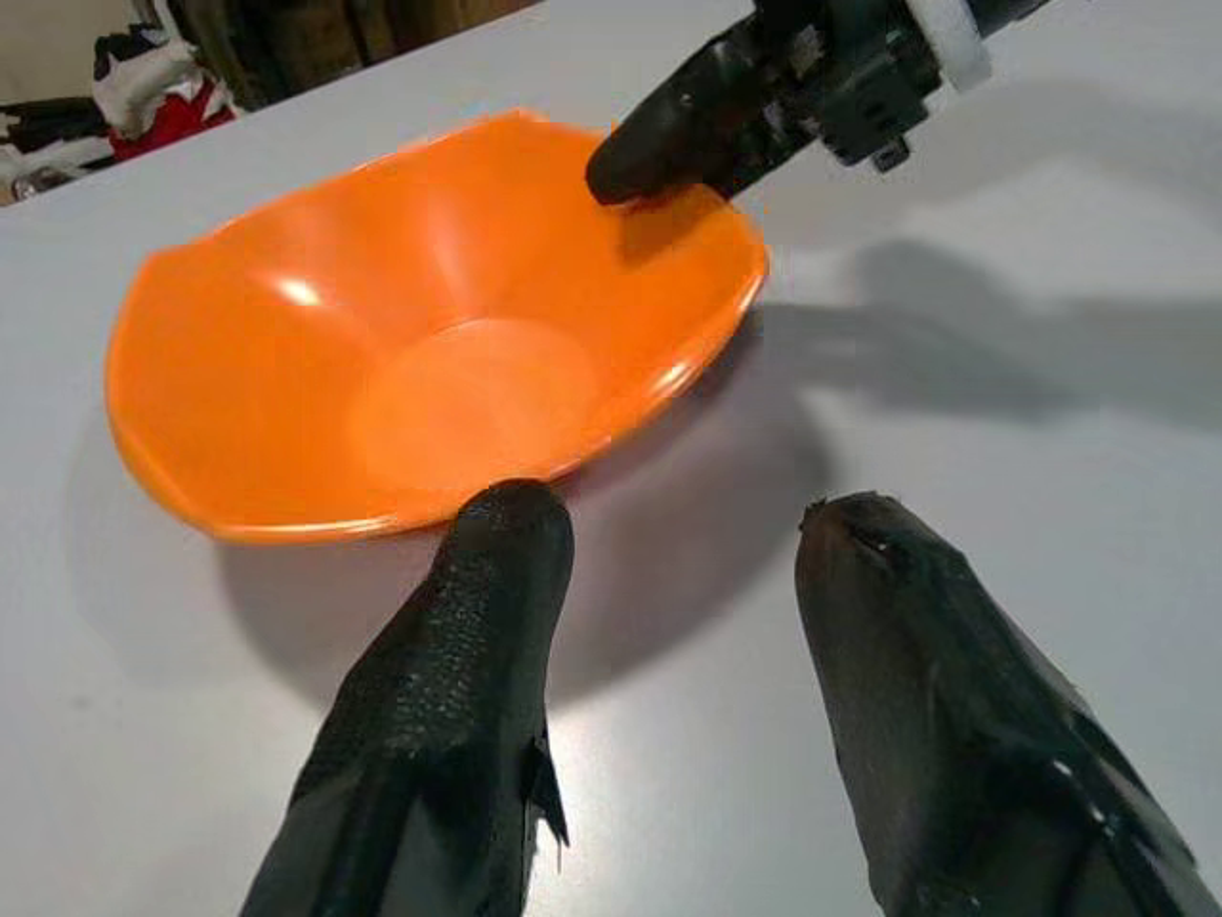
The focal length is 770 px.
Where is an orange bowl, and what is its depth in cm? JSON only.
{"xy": [430, 325], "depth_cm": 31.5}
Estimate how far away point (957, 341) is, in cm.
27.1
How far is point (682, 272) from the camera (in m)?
0.264
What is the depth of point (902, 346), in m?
0.272
